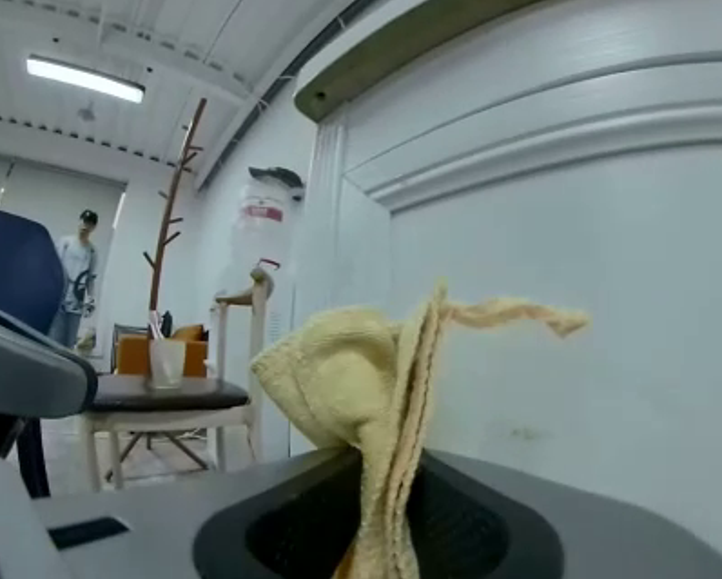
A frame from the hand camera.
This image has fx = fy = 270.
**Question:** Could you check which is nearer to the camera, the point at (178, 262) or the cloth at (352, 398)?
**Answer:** the cloth at (352, 398)

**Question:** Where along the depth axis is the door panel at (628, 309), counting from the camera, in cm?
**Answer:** 8 cm

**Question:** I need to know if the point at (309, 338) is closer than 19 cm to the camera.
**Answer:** yep

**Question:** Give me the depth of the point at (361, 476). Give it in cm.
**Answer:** 9 cm

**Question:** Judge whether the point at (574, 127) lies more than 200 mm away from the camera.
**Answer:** nope

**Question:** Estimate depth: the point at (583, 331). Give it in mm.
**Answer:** 90 mm

